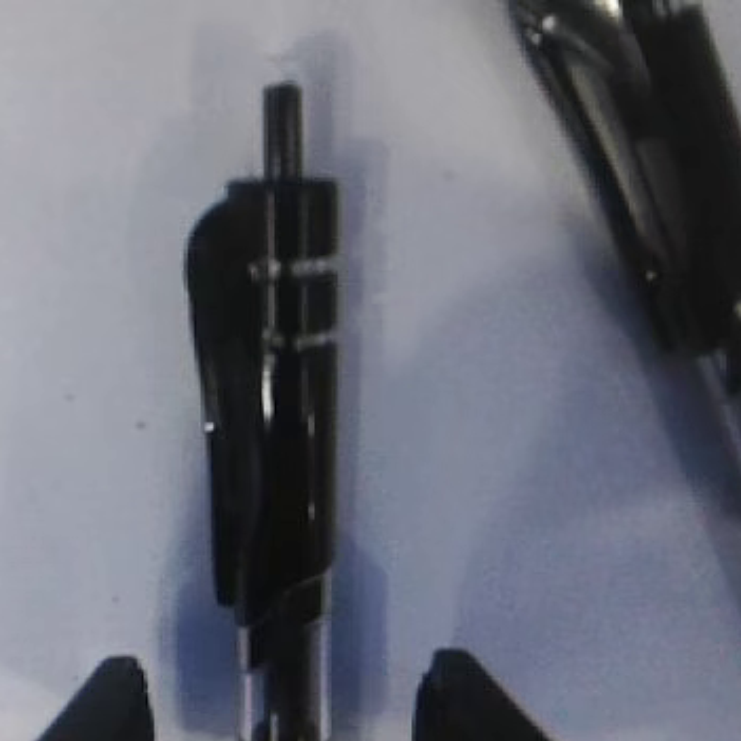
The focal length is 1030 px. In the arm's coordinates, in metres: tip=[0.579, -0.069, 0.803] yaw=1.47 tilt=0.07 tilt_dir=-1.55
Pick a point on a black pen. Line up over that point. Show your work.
Black pen: pixel (279, 507)
Spot straight below the gripper: (274, 684)
Offset right in the picture ~ 0.001 m
Offset up in the picture ~ 0.023 m
Picture right, in the arm's axes = (cos(yaw), sin(yaw)) = (cos(1.47), sin(1.47)) = (0.101, 0.995)
Picture up, in the arm's axes = (-sin(yaw), cos(yaw)) = (-0.995, 0.101)
Move = offset right * picture right + offset up * picture up = 0.001 * (0.101, 0.995) + 0.023 * (-0.995, 0.101) = (-0.023, 0.003) m
Goal = tip + move = (0.579, -0.069) + (-0.023, 0.003) = (0.556, -0.066) m
Length of the move = sqrt((-0.023)**2 + 0.003**2) = 0.023 m
Already lined up (within 0.02 m)? 0.023 >= 0.02, so no
